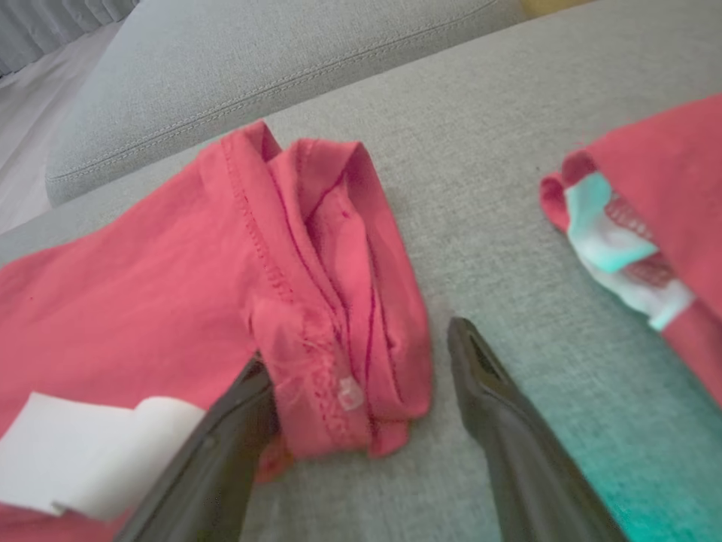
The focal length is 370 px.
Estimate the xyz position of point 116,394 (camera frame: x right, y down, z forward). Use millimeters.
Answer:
(-74, 38, 110)

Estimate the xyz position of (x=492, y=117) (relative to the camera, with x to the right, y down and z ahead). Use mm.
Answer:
(56, -65, 162)

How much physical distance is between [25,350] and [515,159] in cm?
19.1

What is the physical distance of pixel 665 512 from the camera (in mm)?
62

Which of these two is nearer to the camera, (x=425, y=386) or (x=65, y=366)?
(x=425, y=386)

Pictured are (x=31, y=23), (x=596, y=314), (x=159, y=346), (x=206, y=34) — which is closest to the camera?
(x=596, y=314)

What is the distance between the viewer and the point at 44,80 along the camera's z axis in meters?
2.25

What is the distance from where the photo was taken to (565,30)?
21.1 cm

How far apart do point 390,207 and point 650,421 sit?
0.323 feet

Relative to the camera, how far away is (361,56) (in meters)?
0.36

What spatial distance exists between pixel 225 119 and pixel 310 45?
0.350 feet

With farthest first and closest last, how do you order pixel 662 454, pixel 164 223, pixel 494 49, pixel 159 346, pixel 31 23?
pixel 31 23, pixel 494 49, pixel 164 223, pixel 159 346, pixel 662 454

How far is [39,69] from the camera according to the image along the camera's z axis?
2483 mm

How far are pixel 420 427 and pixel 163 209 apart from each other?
125 mm

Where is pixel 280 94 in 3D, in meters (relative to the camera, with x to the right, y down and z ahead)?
(-0.075, -0.165, 0.362)

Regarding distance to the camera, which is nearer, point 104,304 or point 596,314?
point 596,314

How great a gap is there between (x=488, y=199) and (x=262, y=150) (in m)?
0.08

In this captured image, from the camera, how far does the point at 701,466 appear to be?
6.5 cm

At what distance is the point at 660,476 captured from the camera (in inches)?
2.60

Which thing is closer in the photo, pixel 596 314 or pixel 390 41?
pixel 596 314

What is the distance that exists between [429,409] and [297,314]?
41 mm

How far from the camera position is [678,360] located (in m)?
0.08

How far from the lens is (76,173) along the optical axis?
37.9 cm
